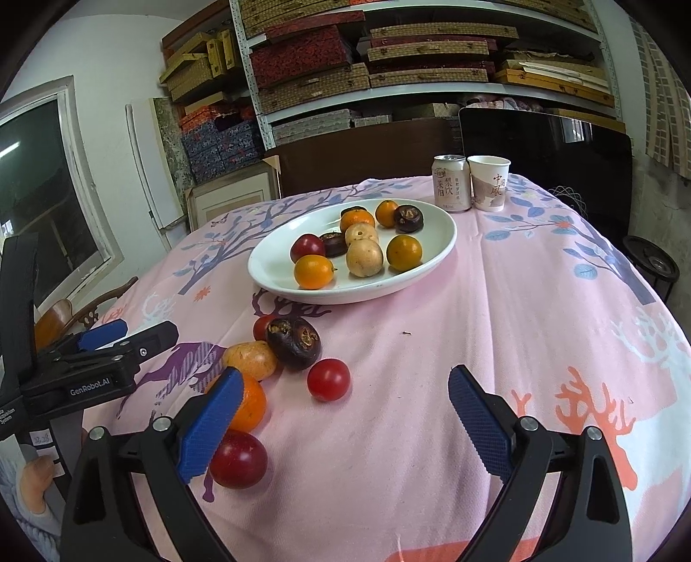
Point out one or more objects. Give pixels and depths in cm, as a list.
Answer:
- yellow-orange fruit (251,360): 18.2 cm
- drink can (451,184): 37.3 cm
- white oval plate (277,273): 31.9 cm
- small red tomato (328,379): 16.9 cm
- paper cup (489,182): 34.5 cm
- dark red fruit (239,459): 12.2 cm

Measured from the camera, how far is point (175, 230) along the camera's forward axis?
133.9cm

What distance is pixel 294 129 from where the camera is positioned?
1.125 m

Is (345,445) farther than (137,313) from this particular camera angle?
No

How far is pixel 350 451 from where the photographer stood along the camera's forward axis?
0.144m

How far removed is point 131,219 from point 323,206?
1236 mm

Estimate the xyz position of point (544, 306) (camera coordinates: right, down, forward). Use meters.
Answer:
(0.175, 0.010, 0.189)

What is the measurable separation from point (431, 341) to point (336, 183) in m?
1.139

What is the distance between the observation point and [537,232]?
28.4 cm

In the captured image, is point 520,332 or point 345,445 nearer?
point 345,445

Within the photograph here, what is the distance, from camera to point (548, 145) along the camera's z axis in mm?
751

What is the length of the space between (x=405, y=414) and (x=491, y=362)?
74 millimetres

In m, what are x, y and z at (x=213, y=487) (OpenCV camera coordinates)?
(-0.091, 0.131, 0.129)

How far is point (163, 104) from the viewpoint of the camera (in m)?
1.014

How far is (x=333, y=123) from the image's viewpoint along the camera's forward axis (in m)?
1.084

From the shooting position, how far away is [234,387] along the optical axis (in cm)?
9.9

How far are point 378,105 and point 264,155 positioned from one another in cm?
63.6

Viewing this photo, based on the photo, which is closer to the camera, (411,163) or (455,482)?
(455,482)
